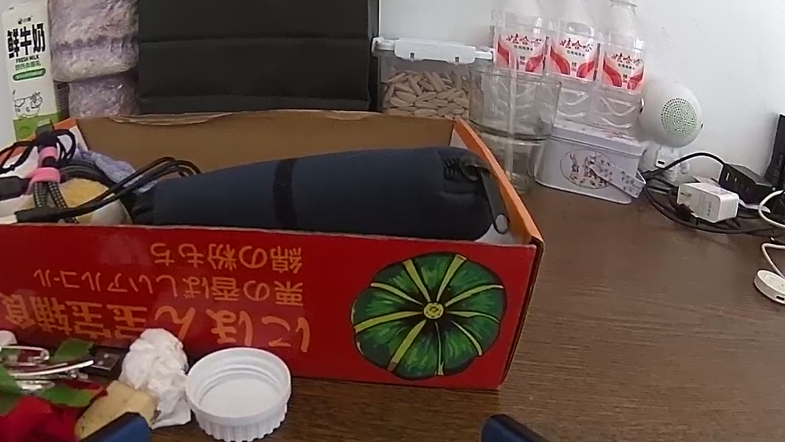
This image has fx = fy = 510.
**Question:** If x increases rightward in the image, is the image x of the dark blue pouch seen at 317,193 minus the image x of the white tissue ball seen at 159,364 positive or negative?
**Answer:** Positive

**Question:** For a person standing opposite the camera and facing it, which side of the dark blue pouch seen at 317,193 is the white tissue ball seen at 159,364 on from their point of view, left or right?
**Answer:** Right

**Question:** Zoomed in at the bottom of this image and scrolling up, which of the large white cap seen at 242,395 or the dark blue pouch seen at 317,193 comes into view first?
**Answer:** The large white cap

**Question:** Shove the large white cap seen at 242,395 toward the red fabric flower seen at 11,421: does it go right or left in this picture?
**Answer:** Left

**Question:** Swinging the camera right or left: which one points it more at the tin seen at 594,162?
**Answer:** Right

